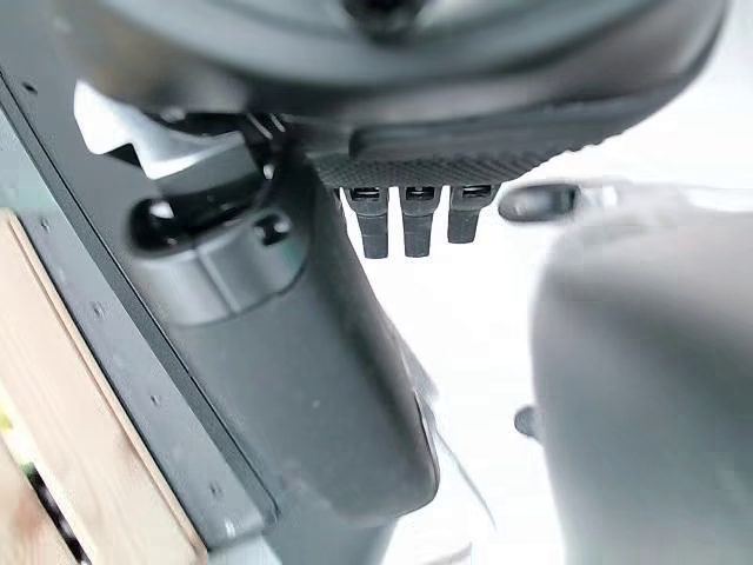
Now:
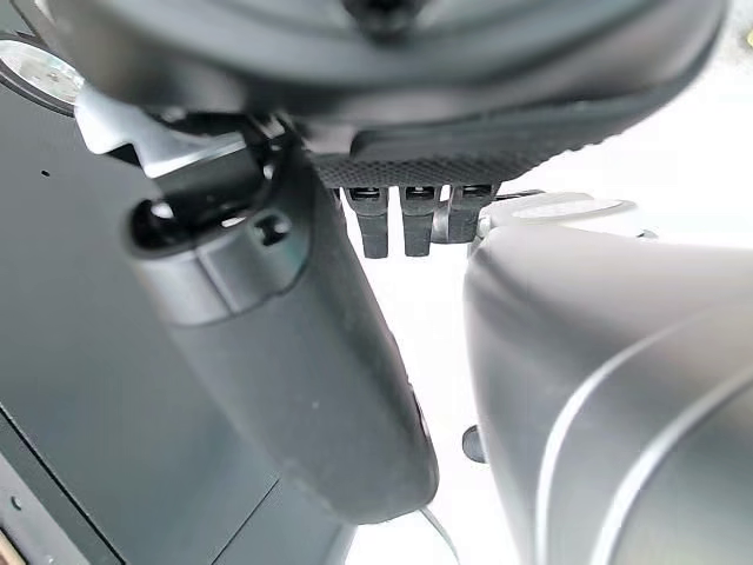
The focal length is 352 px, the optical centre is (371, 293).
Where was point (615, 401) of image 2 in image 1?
out of view
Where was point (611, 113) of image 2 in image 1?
on the gripper
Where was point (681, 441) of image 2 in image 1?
out of view
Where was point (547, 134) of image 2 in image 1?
on the gripper
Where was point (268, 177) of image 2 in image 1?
on the gripper
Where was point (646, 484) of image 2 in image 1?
out of view
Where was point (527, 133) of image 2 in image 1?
on the gripper
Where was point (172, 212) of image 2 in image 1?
on the gripper
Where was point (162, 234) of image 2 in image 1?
on the gripper
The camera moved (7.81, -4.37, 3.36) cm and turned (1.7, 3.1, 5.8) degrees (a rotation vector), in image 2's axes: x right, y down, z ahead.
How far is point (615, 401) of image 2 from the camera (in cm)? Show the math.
Same point in image 1: out of view, so can't triangulate
Depth ≈ 7.2 cm
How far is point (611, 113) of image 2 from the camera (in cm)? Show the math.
Same point in image 1: it moves with the camera, so can't triangulate
Depth ≈ 6.5 cm
